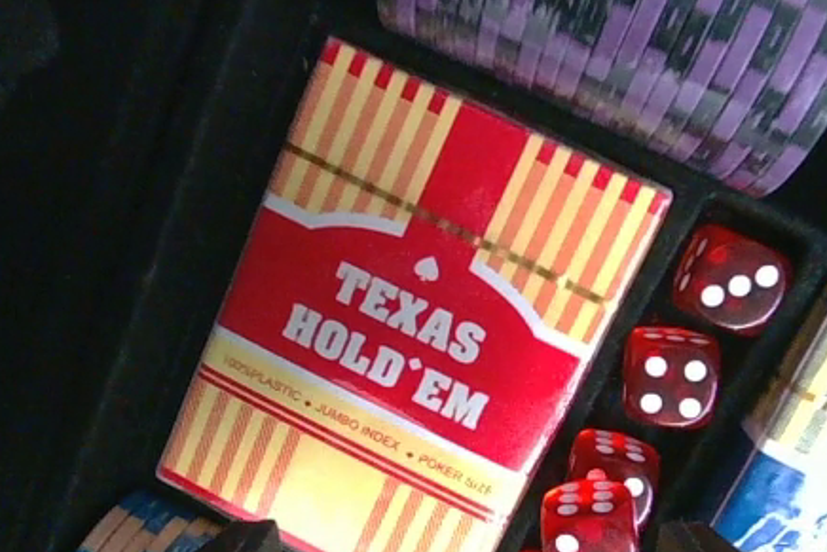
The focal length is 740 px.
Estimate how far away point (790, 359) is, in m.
0.131
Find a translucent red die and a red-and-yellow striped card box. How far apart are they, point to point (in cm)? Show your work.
Translucent red die: pixel (731, 277), depth ~ 12.9 cm
Red-and-yellow striped card box: pixel (437, 268), depth ~ 13.0 cm
Offset in the image plane ~ 5.1 cm
Depth offset = 13.0 - 12.9 = 0.1 cm
Distance = sqrt(offset in the image plane**2 + depth offset**2) = sqrt(5.1**2 + 0.1**2) = 5.1 cm
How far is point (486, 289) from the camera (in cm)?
13.0
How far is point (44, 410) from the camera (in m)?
0.129
